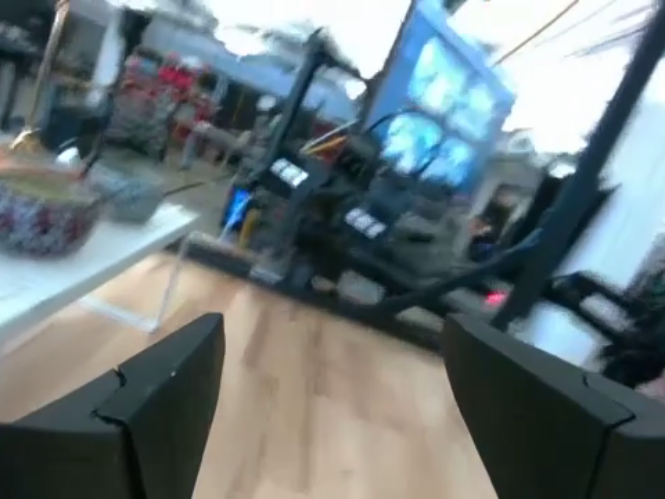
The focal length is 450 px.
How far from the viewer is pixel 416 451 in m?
0.449

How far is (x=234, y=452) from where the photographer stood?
342mm

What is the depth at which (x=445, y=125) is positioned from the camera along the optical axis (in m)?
1.045

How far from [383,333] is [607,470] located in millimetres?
655

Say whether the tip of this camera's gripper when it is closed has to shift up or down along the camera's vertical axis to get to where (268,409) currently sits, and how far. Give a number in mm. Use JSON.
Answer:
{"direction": "down", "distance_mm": 128}

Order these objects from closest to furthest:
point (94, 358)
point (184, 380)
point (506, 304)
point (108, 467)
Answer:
point (108, 467), point (184, 380), point (94, 358), point (506, 304)

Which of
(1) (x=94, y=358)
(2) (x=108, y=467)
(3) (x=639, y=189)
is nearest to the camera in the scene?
(2) (x=108, y=467)

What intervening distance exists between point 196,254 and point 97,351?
0.321 m

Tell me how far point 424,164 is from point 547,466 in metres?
1.008

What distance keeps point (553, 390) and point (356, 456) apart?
37.0 centimetres

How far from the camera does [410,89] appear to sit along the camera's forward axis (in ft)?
3.115

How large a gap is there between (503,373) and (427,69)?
979 mm

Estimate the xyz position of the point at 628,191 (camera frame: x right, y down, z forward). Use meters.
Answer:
(1.293, -0.252, 2.070)

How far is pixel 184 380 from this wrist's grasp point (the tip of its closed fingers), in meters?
0.043

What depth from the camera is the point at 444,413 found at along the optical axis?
548 millimetres

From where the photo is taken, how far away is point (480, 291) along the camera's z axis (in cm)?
78.9

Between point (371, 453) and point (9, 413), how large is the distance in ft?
0.975

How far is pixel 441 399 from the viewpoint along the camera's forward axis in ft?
1.890

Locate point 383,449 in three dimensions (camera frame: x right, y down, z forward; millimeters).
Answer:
(47, 190, 428)

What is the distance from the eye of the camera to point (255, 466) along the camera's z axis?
13.32 inches

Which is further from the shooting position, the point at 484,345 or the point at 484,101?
the point at 484,101

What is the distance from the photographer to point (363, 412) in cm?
47.3

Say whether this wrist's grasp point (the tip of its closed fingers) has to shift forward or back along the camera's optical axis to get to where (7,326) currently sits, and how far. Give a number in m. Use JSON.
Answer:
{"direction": "forward", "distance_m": 0.070}

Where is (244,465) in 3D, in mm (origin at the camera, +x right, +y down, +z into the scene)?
(-67, 164, 335)

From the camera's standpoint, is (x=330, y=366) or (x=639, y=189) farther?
(x=639, y=189)

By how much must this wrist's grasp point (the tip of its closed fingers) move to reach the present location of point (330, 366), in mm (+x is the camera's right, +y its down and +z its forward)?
(-4, 120, 427)

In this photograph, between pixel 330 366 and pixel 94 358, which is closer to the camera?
pixel 94 358
